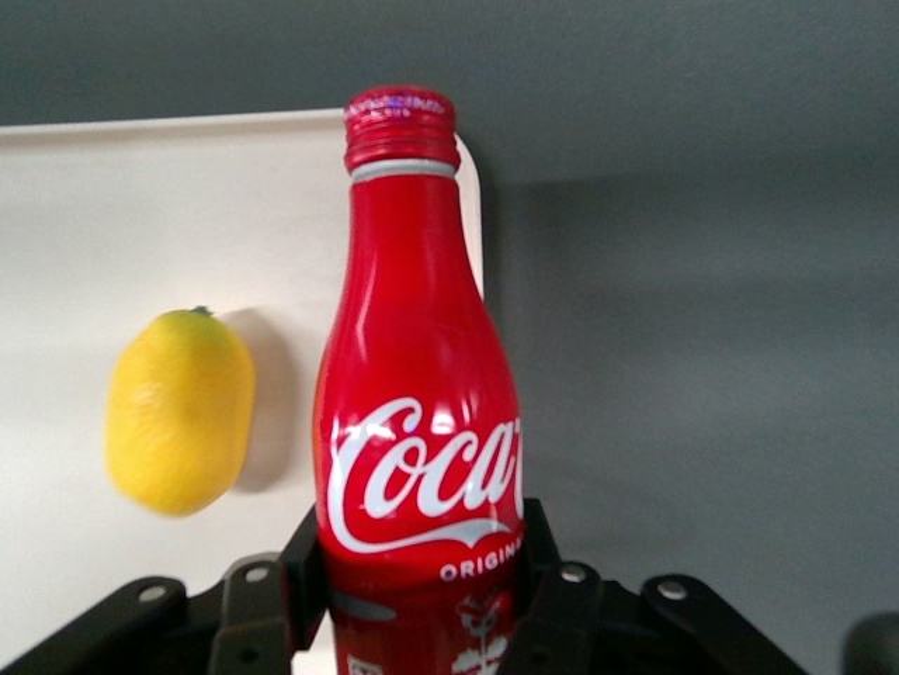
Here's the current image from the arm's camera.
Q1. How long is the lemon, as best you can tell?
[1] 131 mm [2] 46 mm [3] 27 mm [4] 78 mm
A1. [4]

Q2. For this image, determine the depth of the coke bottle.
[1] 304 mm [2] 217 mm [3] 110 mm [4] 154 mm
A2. [3]

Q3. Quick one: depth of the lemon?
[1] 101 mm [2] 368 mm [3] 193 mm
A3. [3]

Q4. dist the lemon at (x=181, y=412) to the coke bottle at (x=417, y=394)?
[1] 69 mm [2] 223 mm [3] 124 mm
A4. [3]

